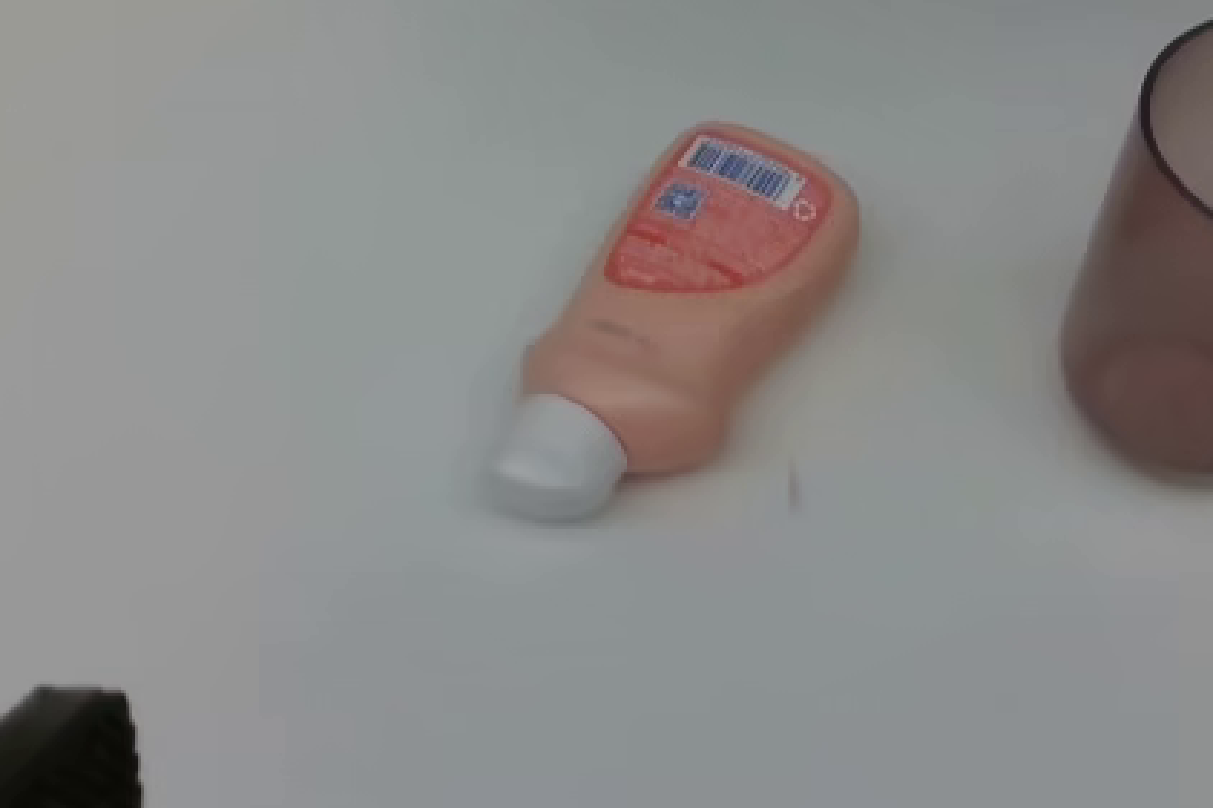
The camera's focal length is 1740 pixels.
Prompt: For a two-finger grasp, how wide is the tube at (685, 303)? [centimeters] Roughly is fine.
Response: approximately 5 cm

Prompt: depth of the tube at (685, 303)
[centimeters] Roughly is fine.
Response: approximately 41 cm

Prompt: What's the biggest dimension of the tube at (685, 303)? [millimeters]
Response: approximately 115 mm

